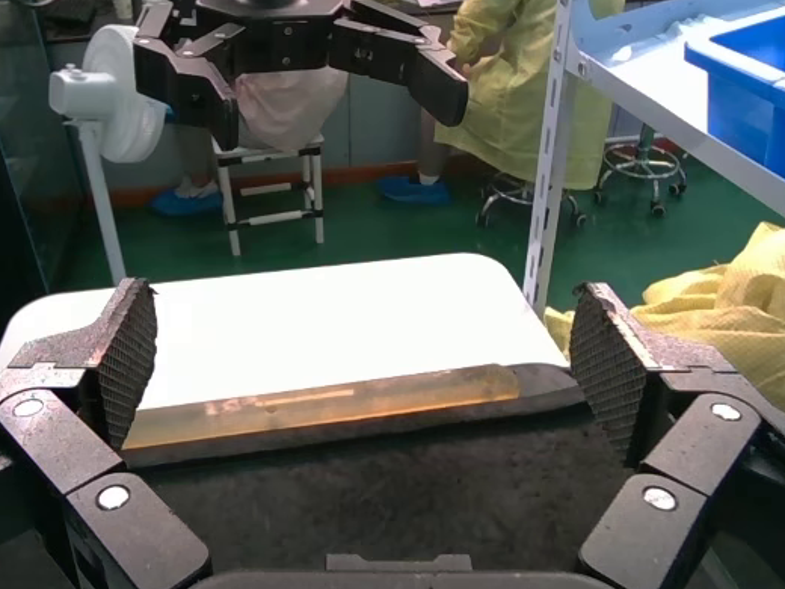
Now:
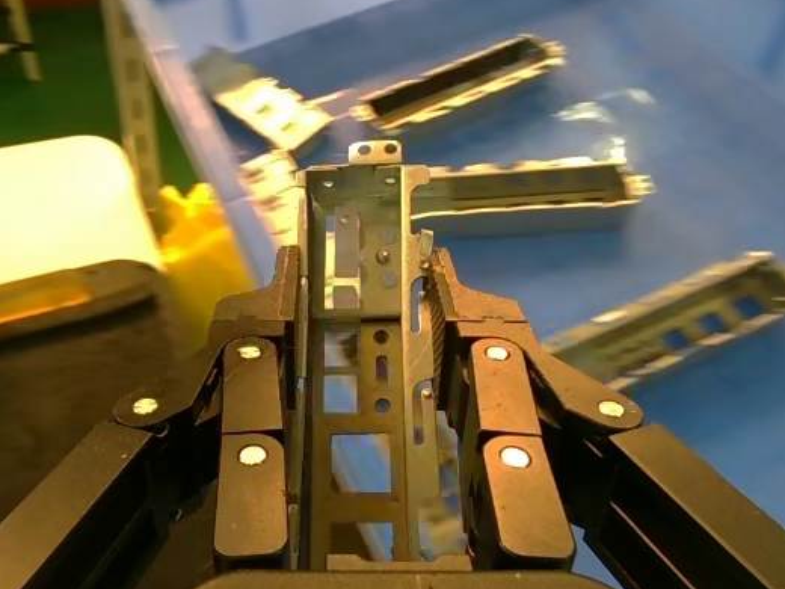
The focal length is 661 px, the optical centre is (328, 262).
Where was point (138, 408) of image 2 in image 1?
on the gripper
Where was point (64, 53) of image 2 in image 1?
[346, 222]
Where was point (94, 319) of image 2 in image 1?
[537, 415]
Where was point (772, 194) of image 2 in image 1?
out of view
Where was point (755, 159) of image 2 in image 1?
out of view
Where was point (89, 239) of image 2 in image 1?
[499, 343]
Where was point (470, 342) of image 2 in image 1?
on the gripper
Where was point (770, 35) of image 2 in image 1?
out of view
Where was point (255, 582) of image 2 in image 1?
on the gripper
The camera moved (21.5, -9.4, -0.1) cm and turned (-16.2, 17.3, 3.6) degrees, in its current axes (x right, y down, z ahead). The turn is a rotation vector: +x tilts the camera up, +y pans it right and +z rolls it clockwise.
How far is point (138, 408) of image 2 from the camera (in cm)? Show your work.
In image 1: it moves with the camera, so can't triangulate
Estimated depth ≈ 9.6 cm
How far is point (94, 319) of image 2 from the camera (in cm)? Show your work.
In image 1: (537, 415)
Lens distortion: small
With the camera's turn undone = (537, 415) rotated by (16.2, -17.3, -3.6) degrees = (330, 215)
Parallax in x = 330 - 94 = 236 px
Pixels from centre = 330 - 328 = 2 px
Depth = (focal length * move right - pixels from centre * move ahead) / parallax = (661 * 21.5 - 2 * (-0.1)) / 236 = (14211.5 - (-0.2)) / 236 = 14211.7 / 236 = 60.2 cm
